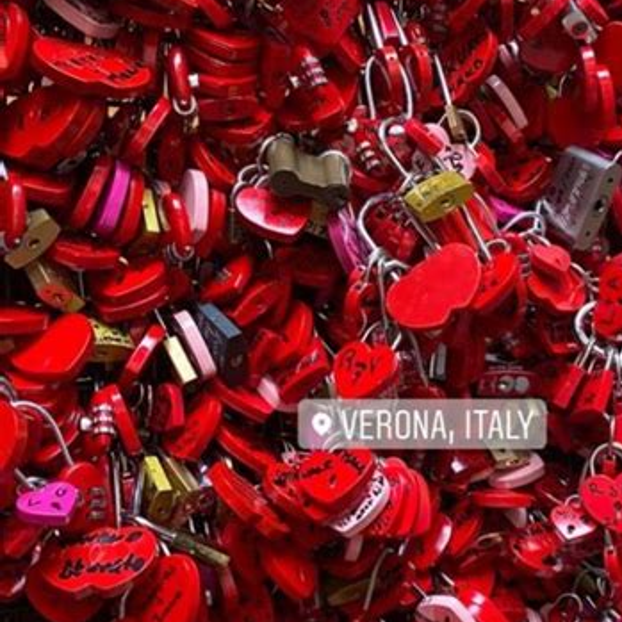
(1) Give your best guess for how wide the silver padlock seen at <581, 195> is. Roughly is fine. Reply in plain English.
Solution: The silver padlock seen at <581, 195> measures 3 cm across.
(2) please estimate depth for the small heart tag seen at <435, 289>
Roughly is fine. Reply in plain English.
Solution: The distance from the camera to the small heart tag seen at <435, 289> is 88 cm.
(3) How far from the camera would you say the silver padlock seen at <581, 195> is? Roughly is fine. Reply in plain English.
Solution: The silver padlock seen at <581, 195> sits 98 cm from the camera.
